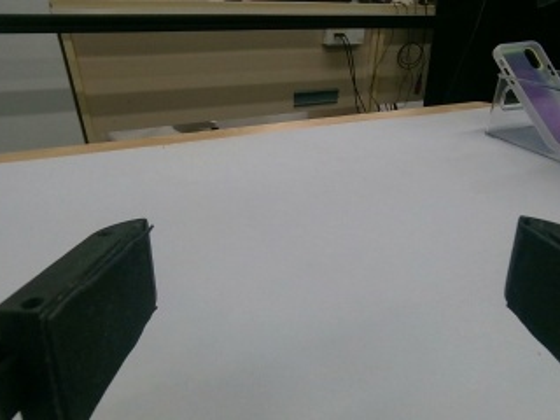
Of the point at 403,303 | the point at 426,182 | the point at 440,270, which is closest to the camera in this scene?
the point at 403,303

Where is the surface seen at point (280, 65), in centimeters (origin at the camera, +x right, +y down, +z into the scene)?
(0.4, -57.5, 151.1)

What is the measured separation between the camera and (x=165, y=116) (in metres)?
1.441

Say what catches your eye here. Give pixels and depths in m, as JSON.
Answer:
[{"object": "phone case", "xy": [541, 95], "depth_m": 0.404}]

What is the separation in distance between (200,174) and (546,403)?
11.82 inches

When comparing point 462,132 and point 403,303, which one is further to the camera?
point 462,132

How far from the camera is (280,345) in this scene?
0.185 metres

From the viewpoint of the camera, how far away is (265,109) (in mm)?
1575

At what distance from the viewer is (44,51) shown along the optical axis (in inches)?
46.66

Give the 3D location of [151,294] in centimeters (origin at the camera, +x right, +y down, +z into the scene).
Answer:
(-3.1, 2.1, 9.3)

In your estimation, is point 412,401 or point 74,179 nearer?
point 412,401

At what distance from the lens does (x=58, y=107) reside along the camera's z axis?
1269 mm

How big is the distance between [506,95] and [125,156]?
0.439m

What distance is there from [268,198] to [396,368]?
178 millimetres

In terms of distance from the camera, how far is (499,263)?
24.0 cm

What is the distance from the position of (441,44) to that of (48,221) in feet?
4.979

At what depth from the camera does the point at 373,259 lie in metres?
0.244

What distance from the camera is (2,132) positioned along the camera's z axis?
1235 millimetres
